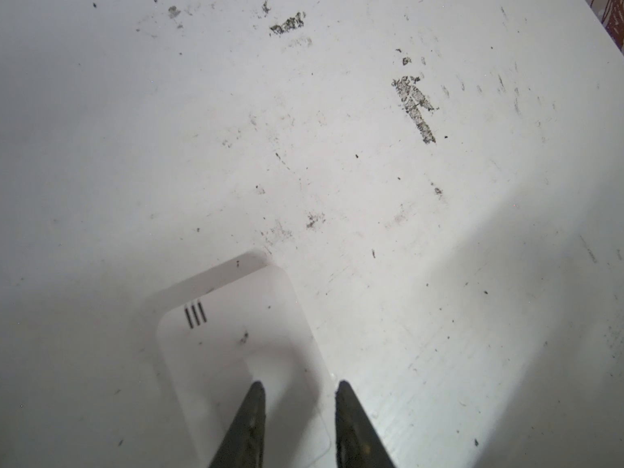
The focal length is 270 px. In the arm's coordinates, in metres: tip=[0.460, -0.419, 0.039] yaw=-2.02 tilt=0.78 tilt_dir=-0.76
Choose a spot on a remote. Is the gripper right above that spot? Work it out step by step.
Remote: at (233, 337)
Where the gripper would land: (289, 389)
Offset right in the picture ≈ -0.022 m
Offset up in the picture ≈ 0.018 m
Picture right, in the arm's axes = (cos(yaw), sin(yaw)) = (cos(-2.02), sin(-2.02)) = (-0.434, -0.901)
Picture up, in the arm's axes = (-sin(yaw), cos(yaw)) = (0.901, -0.434)
Move = offset right × picture right + offset up × picture up = -0.022 × (-0.434, -0.901) + 0.018 × (0.901, -0.434) = (0.026, 0.012) m
Target = tip + move = (0.460, -0.419) + (0.026, 0.012) = (0.486, -0.407) m
Distance to move = √(0.026² + 0.012²) = 0.029 m
Lined up (within 0.02 m)? 0.029 ≥ 0.02, so no
